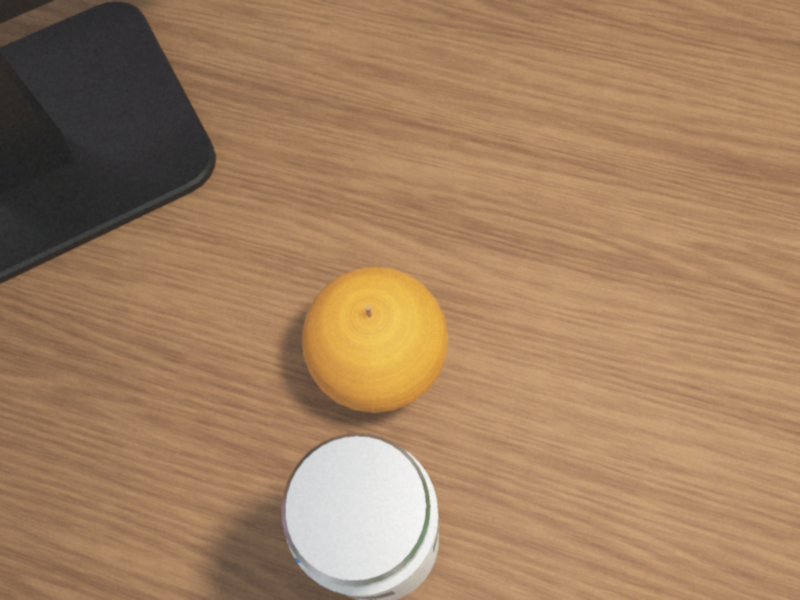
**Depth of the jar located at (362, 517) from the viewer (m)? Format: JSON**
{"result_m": 0.302}

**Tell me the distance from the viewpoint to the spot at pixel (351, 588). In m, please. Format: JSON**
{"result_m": 0.309}

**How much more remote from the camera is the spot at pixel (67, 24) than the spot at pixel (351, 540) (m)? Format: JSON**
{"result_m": 0.253}

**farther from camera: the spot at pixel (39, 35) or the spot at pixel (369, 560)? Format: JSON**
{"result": "spot at pixel (39, 35)"}

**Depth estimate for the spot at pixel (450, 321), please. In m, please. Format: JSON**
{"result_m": 0.465}

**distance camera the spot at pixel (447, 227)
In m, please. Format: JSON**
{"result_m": 0.488}

